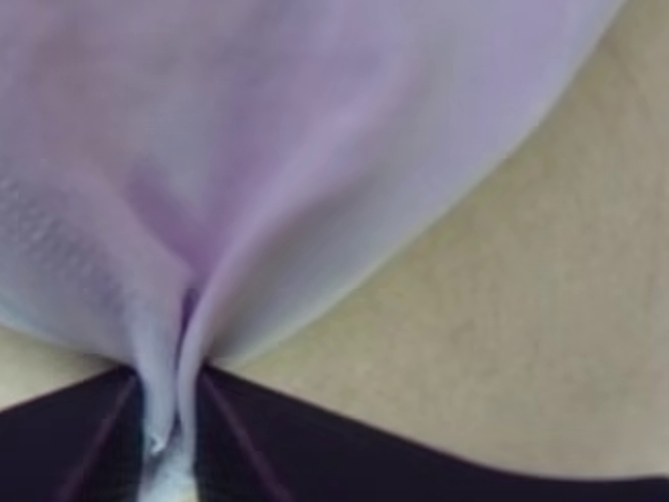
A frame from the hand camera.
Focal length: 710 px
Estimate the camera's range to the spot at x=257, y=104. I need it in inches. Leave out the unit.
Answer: 4.4
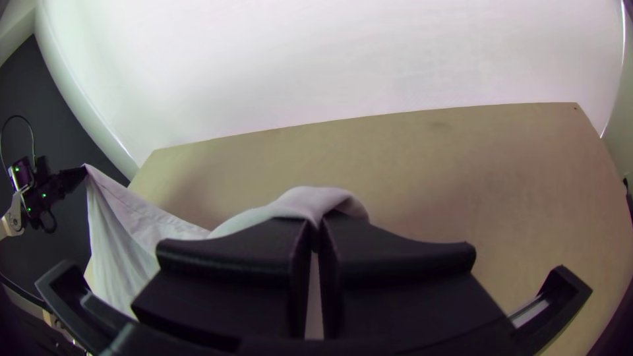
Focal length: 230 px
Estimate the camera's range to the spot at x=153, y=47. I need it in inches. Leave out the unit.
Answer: 15.3
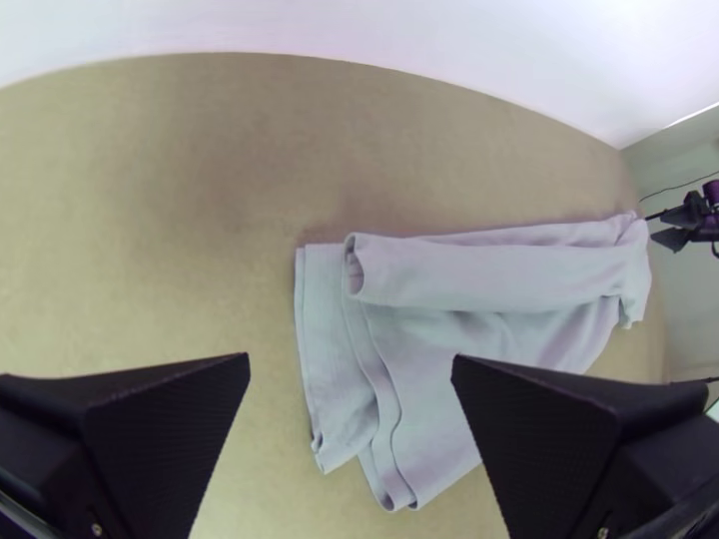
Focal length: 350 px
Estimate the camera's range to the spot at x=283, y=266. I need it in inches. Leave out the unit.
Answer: 7.4
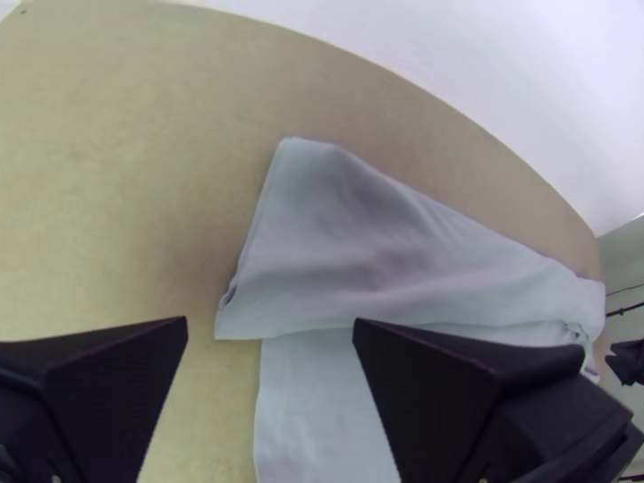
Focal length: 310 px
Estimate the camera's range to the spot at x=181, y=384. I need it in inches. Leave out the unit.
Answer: 5.0
